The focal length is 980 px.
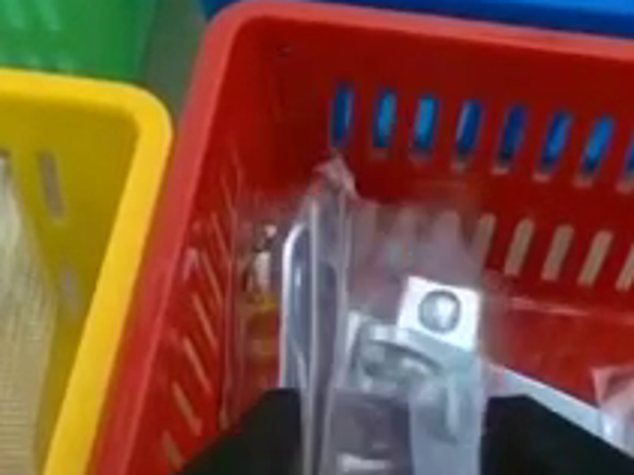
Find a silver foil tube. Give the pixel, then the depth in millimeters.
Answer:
(386, 425), 144 millimeters

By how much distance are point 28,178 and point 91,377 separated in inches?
1.67

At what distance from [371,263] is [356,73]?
30 millimetres

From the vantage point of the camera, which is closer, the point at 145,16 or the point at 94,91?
the point at 94,91

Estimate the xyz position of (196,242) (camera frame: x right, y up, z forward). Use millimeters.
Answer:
(-16, -1, 133)

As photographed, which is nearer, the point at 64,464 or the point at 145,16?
the point at 64,464

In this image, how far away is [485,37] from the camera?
0.145 meters

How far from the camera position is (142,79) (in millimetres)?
192

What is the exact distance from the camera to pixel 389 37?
0.479 ft

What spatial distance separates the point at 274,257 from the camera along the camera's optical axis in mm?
148

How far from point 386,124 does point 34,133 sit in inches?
2.15

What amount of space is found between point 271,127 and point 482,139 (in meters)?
0.034

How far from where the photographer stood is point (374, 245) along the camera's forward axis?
163 mm

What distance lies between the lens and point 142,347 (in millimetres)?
119

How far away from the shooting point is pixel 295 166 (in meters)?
0.163

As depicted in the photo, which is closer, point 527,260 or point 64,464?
point 64,464

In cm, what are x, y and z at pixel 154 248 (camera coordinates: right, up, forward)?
(-2.1, -0.1, 12.6)

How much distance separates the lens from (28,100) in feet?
0.449
